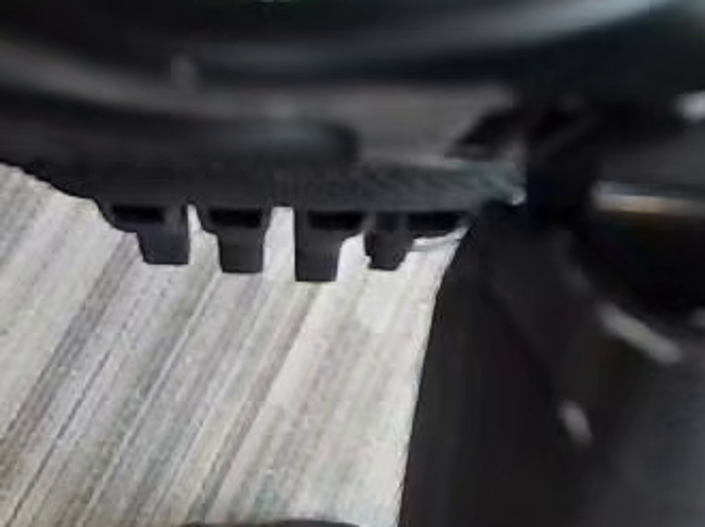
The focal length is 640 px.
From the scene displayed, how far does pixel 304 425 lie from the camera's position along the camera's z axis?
59.0 cm

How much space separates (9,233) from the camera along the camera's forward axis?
0.562m

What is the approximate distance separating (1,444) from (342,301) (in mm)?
344

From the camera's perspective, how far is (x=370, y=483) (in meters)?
0.595

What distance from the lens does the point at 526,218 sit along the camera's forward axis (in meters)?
0.054

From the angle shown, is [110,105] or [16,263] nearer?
[110,105]

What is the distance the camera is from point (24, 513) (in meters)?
0.537

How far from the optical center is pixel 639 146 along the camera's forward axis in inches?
2.03

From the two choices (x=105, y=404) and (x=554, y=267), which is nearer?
(x=554, y=267)

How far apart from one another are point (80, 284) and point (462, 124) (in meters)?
0.578

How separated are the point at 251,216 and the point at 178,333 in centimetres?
50.0

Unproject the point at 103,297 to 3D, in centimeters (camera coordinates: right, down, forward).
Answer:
(-23.3, 3.2, 57.1)

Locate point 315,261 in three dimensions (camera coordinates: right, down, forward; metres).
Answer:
(-0.008, 0.000, 0.129)

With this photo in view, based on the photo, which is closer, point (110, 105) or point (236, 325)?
point (110, 105)

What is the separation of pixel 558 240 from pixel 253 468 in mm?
572

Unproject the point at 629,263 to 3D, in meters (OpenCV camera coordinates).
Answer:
(0.020, 0.000, 0.049)

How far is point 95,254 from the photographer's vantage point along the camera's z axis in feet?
1.882

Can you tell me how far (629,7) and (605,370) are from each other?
0.026 meters

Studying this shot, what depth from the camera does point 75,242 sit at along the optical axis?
0.572 meters

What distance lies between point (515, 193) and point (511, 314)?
14 millimetres

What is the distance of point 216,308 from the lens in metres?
0.588
